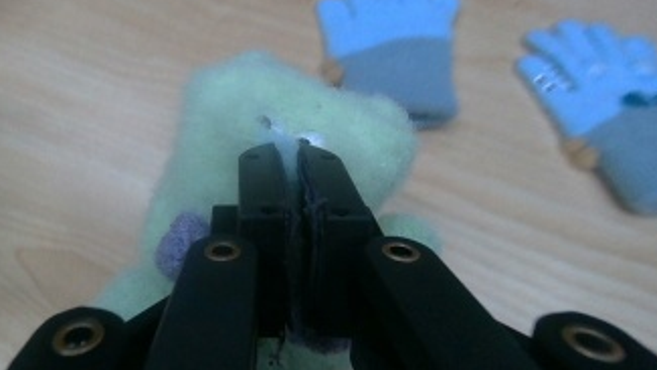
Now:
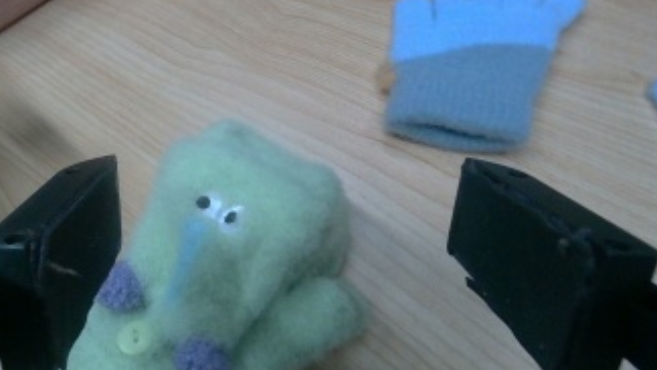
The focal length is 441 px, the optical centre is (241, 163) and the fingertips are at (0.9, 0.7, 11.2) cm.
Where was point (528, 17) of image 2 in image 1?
[425, 13]
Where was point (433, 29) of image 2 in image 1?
[358, 27]
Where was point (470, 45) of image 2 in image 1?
[392, 40]
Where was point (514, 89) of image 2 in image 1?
[437, 75]
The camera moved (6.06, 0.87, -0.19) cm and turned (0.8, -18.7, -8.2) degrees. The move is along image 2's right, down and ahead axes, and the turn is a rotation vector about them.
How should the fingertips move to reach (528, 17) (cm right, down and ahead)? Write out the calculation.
In image 1: (425, 13)
Lens distortion: small
Without the rotation = (425, 13) rotated by (-0.8, 18.7, 8.2) degrees = (654, 31)
Disparity in x = 654 - 528 = 126 px
Pixels from centre = 654 - 241 = 413 px
Depth = (focal length * move right - pixels from centre * move ahead) / disparity = (441 * 6.06 - 413 * (-0.19)) / 126 = (2672.46 - (-78.47)) / 126 = 2750.93 / 126 = 21.8 cm
Right of the camera = (x - centre x) * depth / focal length = (528 - 241) * 21.8 / 441 = 14.2 cm
Down from the camera = (y - centre y) * depth / focal length = (17 - 163) * 21.8 / 441 = -7.2 cm
Offset = (right, down, depth) - fingertips = (14.2, -7.2, 21.8) - (0.9, 0.7, 11.2) = (13.3, -7.9, 10.6) cm
Would the fingertips close on that exact spot? no
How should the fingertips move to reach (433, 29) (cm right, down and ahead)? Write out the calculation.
In image 1: (358, 27)
Lens distortion: small
Without the rotation = (358, 27) rotated by (-0.8, 18.7, 8.2) degrees = (555, 44)
Disparity in x = 555 - 433 = 122 px
Pixels from centre = 555 - 241 = 314 px
Depth = (focal length * move right - pixels from centre * move ahead) / disparity = (441 * 6.06 - 314 * (-0.19)) / 122 = (2672.46 - (-59.66)) / 122 = 2732.12 / 122 = 22.4 cm
Right of the camera = (x - centre x) * depth / focal length = (433 - 241) * 22.4 / 441 = 9.8 cm
Down from the camera = (y - centre y) * depth / focal length = (29 - 163) * 22.4 / 441 = -6.8 cm
Offset = (right, down, depth) - fingertips = (9.8, -6.8, 22.4) - (0.9, 0.7, 11.2) = (8.9, -7.5, 11.2) cm
Would the fingertips close on that exact spot? no
